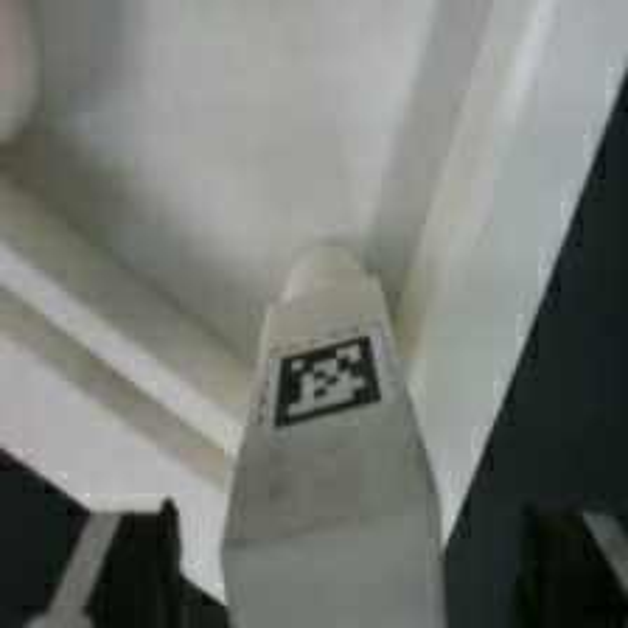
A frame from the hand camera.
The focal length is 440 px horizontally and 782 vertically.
I'm wondering how far point [489, 194] is from point [270, 172].
A. 6.6 centimetres
B. 11.4 centimetres
Answer: A. 6.6 centimetres
Point [559, 166]: less than 7.3 centimetres from camera?
A. No
B. Yes
Answer: A. No
Tell me how far into the scene point [18, 253] sits, measured from the camera.
A. 20.6 centimetres
B. 33.9 centimetres
C. 12.5 centimetres
Answer: C. 12.5 centimetres
Depth check: which is nearer the camera, point [270, 172] or point [489, 194]?
A. point [489, 194]
B. point [270, 172]
Answer: A. point [489, 194]
More than 4 centimetres between the camera and point [329, 559]?
A. Yes
B. No
Answer: A. Yes
Could you estimate how far point [447, 312] is from the camera?
A. 39.1 centimetres
B. 21.7 centimetres
C. 12.1 centimetres
Answer: C. 12.1 centimetres
